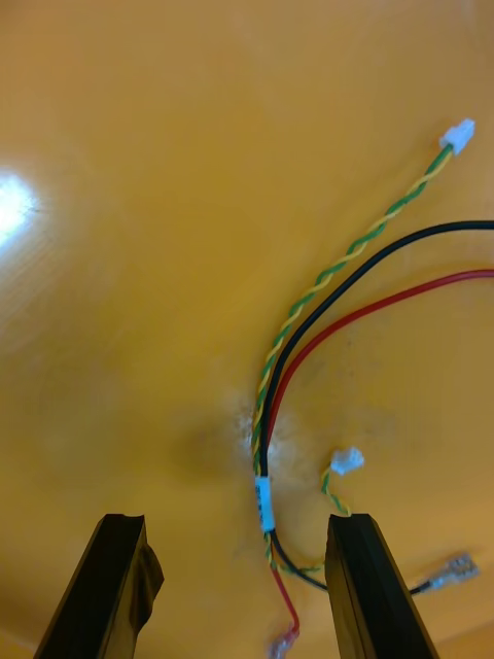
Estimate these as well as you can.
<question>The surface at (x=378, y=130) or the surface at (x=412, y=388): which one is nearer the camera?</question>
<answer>the surface at (x=378, y=130)</answer>
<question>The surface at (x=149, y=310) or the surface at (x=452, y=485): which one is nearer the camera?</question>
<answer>the surface at (x=149, y=310)</answer>
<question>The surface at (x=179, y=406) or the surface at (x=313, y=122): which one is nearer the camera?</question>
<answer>the surface at (x=313, y=122)</answer>
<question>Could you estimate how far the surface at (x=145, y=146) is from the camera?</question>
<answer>8.1 centimeters</answer>
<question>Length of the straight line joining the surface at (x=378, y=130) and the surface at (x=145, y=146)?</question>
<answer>4.7 centimeters</answer>
